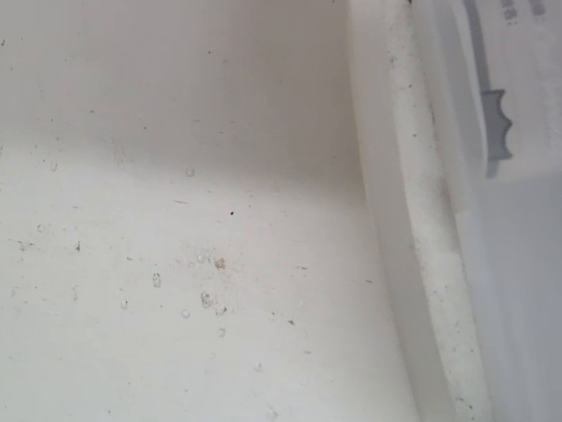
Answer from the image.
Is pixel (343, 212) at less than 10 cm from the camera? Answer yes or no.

No.

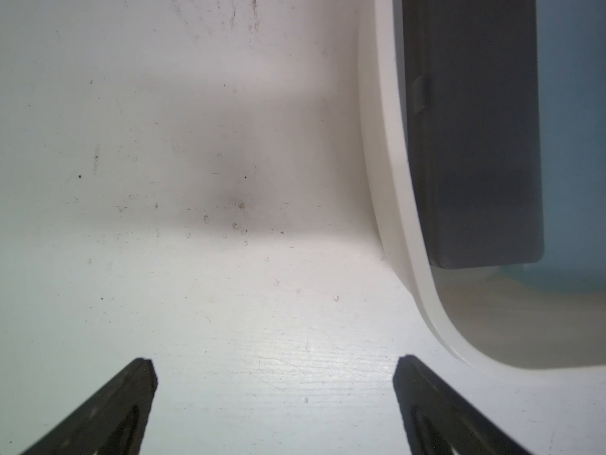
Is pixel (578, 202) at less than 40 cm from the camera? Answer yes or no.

Yes.

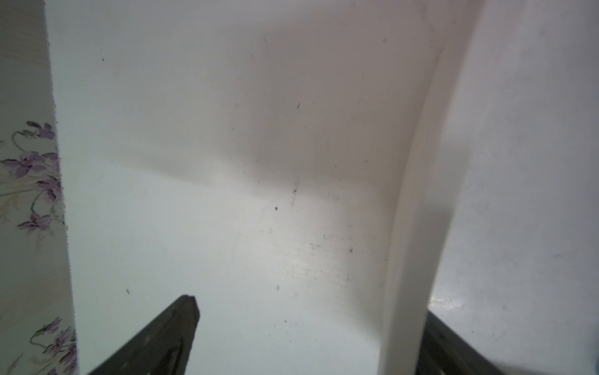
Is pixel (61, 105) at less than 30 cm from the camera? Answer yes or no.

Yes.

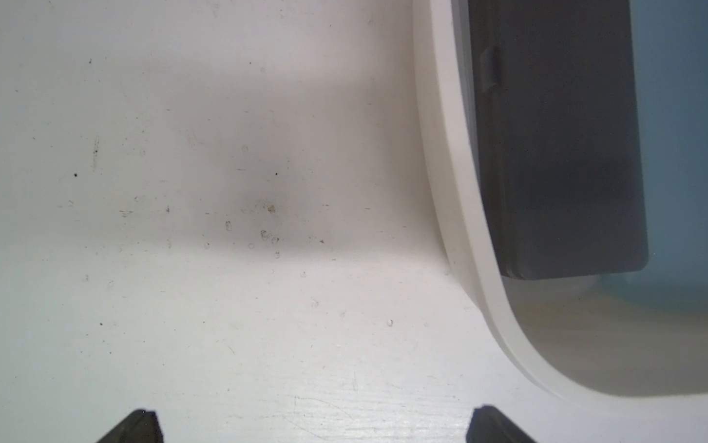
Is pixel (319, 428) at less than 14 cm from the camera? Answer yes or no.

No.

